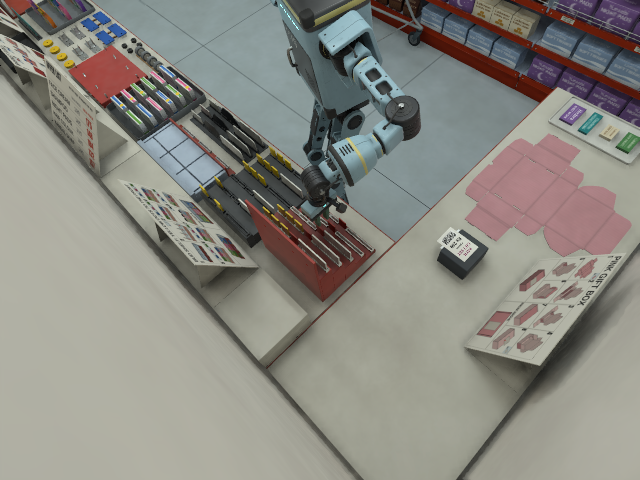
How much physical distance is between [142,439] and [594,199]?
1718mm

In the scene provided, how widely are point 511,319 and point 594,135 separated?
929 millimetres

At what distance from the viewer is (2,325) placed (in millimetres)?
121

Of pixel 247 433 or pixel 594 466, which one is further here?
pixel 594 466

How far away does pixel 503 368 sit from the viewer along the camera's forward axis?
4.016ft

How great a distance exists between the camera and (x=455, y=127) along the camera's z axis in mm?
2747

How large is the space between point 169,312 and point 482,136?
8.774 ft

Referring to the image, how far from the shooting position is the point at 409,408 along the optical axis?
3.927ft

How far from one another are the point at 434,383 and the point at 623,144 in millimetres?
1205

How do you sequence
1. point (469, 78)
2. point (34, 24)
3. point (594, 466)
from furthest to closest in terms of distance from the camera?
point (469, 78)
point (34, 24)
point (594, 466)

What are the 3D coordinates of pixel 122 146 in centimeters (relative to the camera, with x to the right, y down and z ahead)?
(-81.9, -38.8, 166.2)

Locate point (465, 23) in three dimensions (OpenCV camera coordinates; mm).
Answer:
(1036, -1542, 2856)

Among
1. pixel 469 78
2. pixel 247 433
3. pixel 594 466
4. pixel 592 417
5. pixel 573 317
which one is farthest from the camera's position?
pixel 469 78

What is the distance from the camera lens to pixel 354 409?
1.209 meters

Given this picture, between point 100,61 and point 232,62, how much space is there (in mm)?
1385

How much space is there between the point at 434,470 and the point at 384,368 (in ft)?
0.987

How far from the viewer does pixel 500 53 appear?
2764 mm

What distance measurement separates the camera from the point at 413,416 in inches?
46.69

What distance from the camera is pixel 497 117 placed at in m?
2.756

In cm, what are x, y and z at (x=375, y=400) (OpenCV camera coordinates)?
(16.8, 48.6, 121.5)

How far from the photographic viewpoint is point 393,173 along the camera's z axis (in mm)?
2610

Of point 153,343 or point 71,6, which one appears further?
point 71,6

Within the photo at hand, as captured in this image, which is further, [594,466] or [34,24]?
[34,24]
